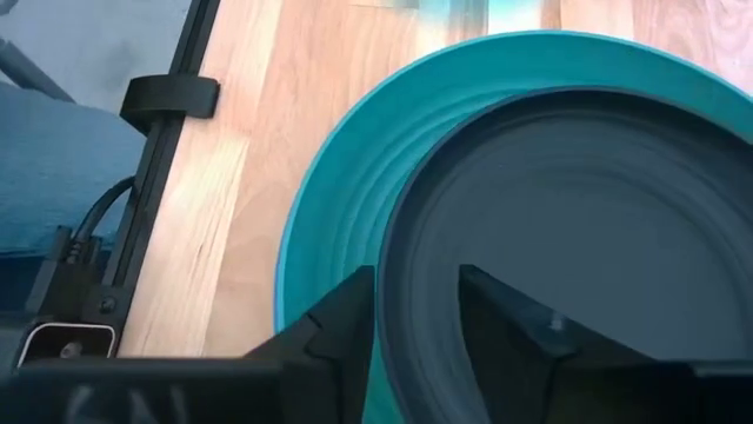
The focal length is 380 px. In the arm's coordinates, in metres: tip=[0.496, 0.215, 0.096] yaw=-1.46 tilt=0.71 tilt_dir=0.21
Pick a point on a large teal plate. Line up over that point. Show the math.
Large teal plate: pixel (341, 177)
Going straight down, the gripper lands at: (414, 302)
Gap right in the image ≈ -0.033 m
Gap up in the image ≈ 0.060 m
Image right, in the arm's axes = (cos(yaw), sin(yaw)) = (cos(-1.46), sin(-1.46)) = (0.111, -0.994)
Image up, in the arm's axes = (-sin(yaw), cos(yaw)) = (0.994, 0.111)
Move = gap right × image right + gap up × image up = -0.033 × (0.111, -0.994) + 0.060 × (0.994, 0.111) = (0.056, 0.039) m
Target = tip + move = (0.496, 0.215) + (0.056, 0.039) = (0.552, 0.254) m
Length of the move = √(0.056² + 0.039²) = 0.068 m
Lined up to begin with (within 0.02 m)? 0.068 ≥ 0.02, so no
